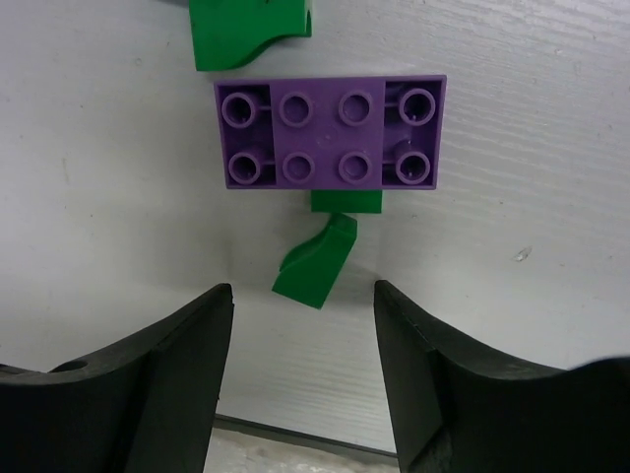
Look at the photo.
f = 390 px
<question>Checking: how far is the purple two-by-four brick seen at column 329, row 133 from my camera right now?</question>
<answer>10.8 cm</answer>
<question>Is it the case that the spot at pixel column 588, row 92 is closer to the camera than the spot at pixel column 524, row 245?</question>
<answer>Yes</answer>
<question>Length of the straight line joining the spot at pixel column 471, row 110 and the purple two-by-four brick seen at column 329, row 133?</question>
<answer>4.8 cm</answer>
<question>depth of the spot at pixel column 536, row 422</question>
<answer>4.5 cm</answer>
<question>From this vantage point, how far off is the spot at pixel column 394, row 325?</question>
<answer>10.9 cm</answer>
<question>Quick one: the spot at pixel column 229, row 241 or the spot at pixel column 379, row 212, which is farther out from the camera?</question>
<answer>The spot at pixel column 229, row 241</answer>
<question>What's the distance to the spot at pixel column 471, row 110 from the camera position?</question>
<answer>12.1 cm</answer>
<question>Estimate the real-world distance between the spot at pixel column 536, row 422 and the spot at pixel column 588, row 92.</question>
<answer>11.0 cm</answer>
